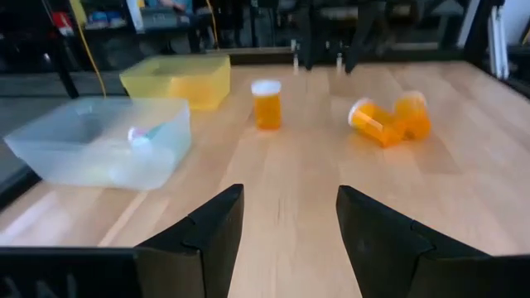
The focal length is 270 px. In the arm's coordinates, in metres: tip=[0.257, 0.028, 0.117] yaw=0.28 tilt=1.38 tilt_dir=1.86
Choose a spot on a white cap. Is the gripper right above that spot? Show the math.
White cap: pixel (266, 87)
Where the gripper would land: below the image
Offset right in the image ≈ -0.013 m
Offset up in the image ≈ 0.300 m
Image right, in the arm's axes = (cos(yaw), sin(yaw)) = (cos(0.28), sin(0.28)) = (0.961, 0.276)
Image up, in the arm's axes = (-sin(yaw), cos(yaw)) = (-0.276, 0.961)
Move = offset right * image right + offset up * image up = -0.013 * (0.961, 0.276) + 0.300 * (-0.276, 0.961) = (-0.095, 0.285) m
New position = tip + move = (0.257, 0.028) + (-0.095, 0.285) = (0.162, 0.313) m
Distance to move = sqrt((-0.095)^2 + 0.285^2) = 0.300 m
Lined up (within 0.02 m)? 0.300 >= 0.02, so no
